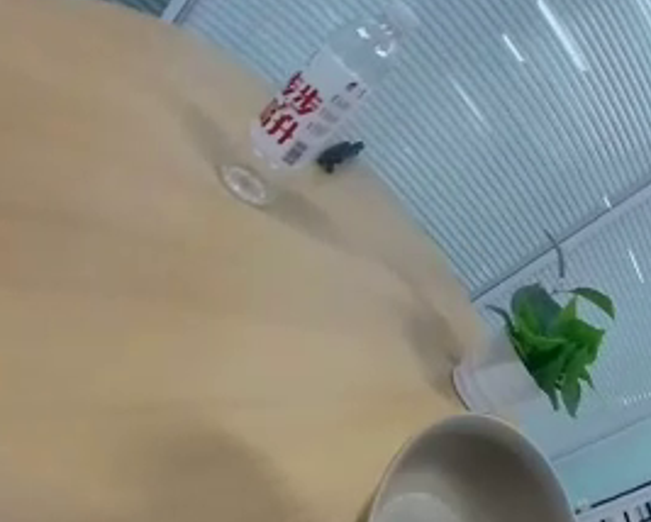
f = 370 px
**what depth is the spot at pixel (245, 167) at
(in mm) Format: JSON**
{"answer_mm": 428}

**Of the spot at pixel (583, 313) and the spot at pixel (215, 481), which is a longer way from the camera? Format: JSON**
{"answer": "spot at pixel (583, 313)"}

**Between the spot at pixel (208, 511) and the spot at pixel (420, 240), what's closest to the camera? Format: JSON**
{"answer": "spot at pixel (208, 511)"}

